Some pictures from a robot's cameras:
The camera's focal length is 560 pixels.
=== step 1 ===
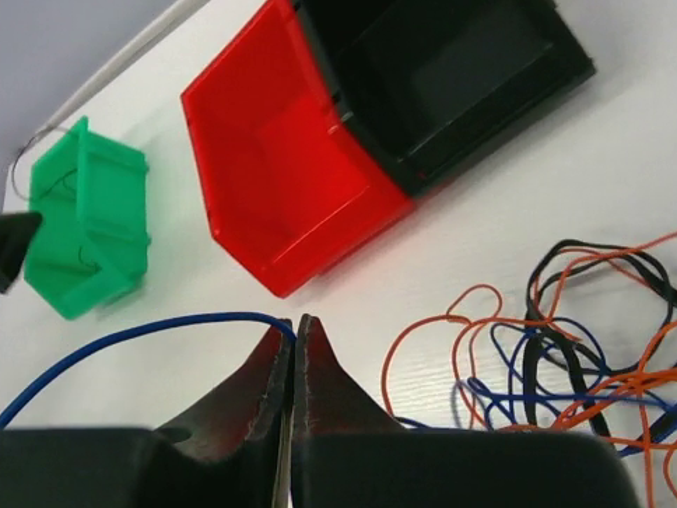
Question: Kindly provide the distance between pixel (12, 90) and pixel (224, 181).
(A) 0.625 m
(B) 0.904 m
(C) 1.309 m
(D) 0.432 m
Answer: A

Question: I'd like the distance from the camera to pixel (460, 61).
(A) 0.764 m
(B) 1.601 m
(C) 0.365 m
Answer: C

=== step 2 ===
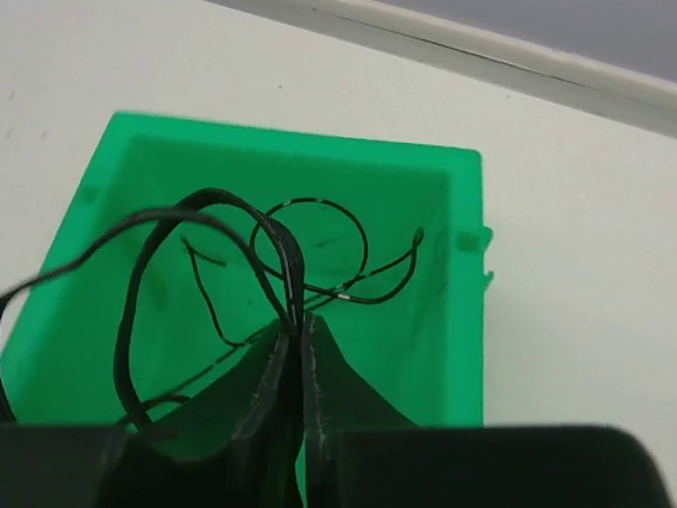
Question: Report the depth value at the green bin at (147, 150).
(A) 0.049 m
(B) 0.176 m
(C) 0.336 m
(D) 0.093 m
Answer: B

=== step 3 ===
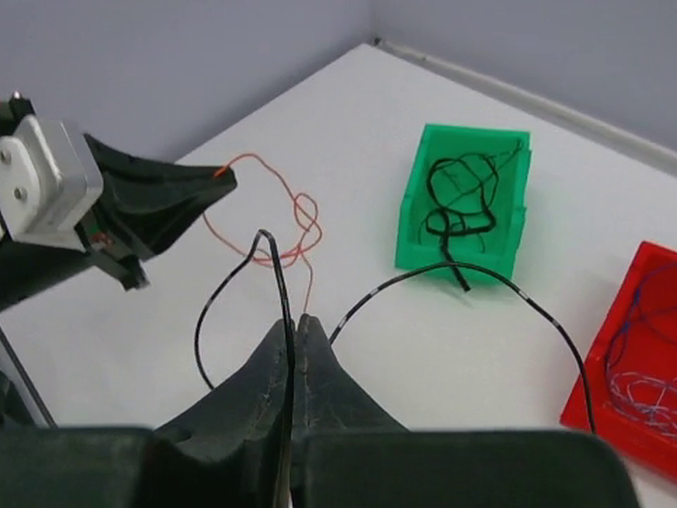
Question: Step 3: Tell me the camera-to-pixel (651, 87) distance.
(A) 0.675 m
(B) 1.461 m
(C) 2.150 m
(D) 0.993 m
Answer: A

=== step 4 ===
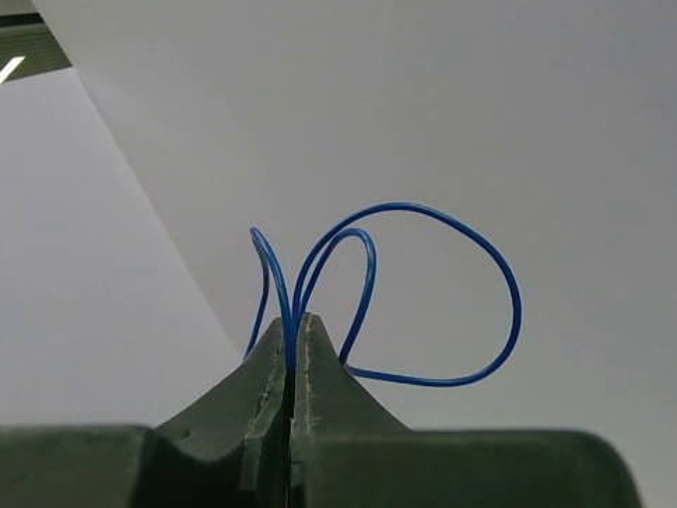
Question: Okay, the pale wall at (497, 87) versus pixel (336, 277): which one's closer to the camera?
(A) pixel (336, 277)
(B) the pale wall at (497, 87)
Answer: B

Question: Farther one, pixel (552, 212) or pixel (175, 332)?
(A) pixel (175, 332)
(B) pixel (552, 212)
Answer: A

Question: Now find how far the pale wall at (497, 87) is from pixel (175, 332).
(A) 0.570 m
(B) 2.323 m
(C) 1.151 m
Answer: A

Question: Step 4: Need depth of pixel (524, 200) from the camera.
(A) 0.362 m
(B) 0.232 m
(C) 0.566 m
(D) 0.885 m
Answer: C

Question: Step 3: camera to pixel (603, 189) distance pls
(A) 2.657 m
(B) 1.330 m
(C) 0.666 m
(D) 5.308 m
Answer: C

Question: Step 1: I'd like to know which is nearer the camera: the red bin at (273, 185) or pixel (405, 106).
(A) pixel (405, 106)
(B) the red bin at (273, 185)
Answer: A

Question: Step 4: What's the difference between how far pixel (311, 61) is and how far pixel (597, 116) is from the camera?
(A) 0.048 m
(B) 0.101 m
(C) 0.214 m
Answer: B

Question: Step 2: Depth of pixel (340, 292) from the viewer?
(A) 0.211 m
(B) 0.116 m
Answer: A

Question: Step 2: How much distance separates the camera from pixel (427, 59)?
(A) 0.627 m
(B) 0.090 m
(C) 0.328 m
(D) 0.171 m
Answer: C

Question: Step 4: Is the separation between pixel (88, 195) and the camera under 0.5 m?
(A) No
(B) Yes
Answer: A

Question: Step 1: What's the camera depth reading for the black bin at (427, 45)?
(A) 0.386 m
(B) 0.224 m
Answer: A

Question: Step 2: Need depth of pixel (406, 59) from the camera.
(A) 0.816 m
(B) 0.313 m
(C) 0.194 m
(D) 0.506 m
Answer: B

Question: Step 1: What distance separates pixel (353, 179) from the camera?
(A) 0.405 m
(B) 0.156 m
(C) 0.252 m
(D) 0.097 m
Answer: A

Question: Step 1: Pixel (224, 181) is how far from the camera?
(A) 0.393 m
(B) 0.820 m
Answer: A

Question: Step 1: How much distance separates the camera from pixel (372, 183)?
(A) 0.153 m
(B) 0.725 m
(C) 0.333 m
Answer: C

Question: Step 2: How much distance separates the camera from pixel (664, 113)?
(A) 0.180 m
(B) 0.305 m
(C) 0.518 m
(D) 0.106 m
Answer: B

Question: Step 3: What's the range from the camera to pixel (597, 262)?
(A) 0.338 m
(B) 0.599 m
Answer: B

